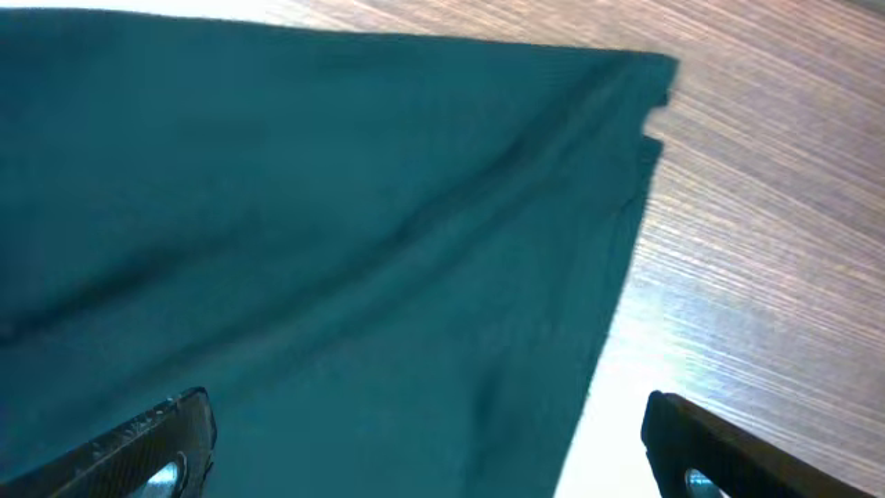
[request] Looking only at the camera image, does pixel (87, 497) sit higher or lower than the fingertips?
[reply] lower
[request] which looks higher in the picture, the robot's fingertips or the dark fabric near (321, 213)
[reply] the dark fabric near (321, 213)
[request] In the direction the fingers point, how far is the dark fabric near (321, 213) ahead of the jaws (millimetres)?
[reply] 141
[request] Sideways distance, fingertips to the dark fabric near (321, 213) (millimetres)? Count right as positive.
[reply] -60
